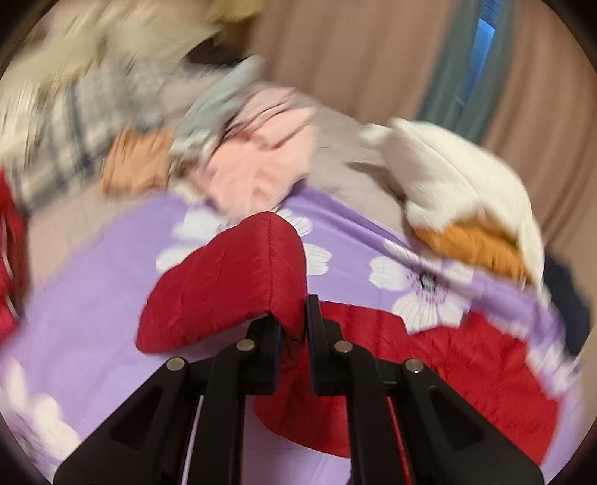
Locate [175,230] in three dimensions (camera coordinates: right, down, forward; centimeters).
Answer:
(-20.7, -2.2, 34.4)

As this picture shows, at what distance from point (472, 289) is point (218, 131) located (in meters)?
0.54

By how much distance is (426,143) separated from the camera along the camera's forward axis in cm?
32.7

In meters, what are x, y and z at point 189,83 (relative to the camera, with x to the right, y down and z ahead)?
(-0.354, -0.518, 0.542)

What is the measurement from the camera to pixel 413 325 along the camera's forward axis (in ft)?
1.01

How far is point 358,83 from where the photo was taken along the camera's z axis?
2.961 feet

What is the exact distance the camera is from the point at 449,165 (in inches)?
12.84

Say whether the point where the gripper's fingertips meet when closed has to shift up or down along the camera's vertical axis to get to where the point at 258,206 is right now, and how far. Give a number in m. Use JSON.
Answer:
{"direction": "up", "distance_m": 0.099}

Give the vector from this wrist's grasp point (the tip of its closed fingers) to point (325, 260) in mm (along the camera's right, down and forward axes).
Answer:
(44, -7, 244)

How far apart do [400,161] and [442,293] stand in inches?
10.30

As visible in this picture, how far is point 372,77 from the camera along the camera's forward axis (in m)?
0.85

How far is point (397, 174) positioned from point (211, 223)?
346mm

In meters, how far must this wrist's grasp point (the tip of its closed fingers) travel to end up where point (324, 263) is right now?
0.24

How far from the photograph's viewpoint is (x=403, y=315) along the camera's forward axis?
32.1cm

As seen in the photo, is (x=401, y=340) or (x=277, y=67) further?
(x=277, y=67)

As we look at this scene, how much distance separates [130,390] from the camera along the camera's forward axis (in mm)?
155

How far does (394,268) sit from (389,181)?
205 mm

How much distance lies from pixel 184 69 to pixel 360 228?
942mm

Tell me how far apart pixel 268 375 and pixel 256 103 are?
1.492ft

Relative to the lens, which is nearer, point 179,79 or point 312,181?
point 312,181

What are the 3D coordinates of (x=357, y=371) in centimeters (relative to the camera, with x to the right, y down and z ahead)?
(1.8, 4.0, 6.2)

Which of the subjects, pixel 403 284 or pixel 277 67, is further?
pixel 277 67

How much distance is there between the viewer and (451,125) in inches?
31.87

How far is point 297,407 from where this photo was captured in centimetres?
15.0

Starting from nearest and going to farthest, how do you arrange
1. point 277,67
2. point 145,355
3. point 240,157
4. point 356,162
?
1. point 145,355
2. point 240,157
3. point 356,162
4. point 277,67

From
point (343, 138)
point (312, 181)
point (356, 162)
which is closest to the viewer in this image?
point (312, 181)

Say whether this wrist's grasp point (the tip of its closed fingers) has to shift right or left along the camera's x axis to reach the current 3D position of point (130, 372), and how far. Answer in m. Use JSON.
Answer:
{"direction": "left", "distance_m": 0.185}
